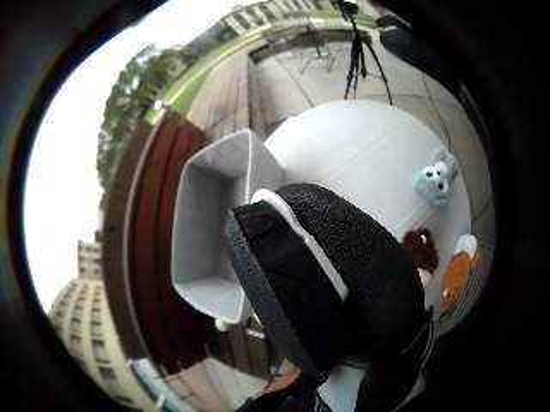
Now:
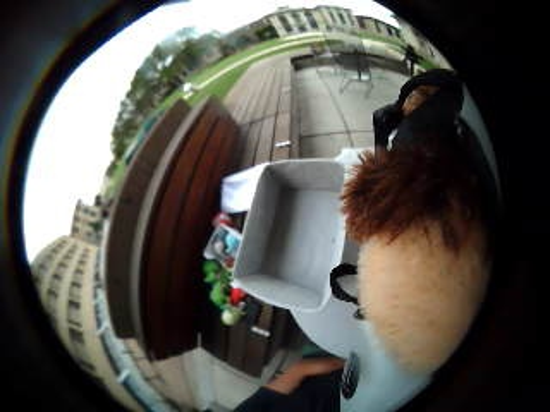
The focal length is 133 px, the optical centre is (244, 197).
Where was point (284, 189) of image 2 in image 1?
[225, 182]
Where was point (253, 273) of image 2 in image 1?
[200, 277]
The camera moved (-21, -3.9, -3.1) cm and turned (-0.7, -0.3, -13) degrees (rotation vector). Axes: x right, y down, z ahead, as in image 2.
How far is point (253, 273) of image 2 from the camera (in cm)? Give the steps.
Match in image 1: (200, 277)
Lens distortion: too large to triangulate
Estimated depth ≈ 40.4 cm
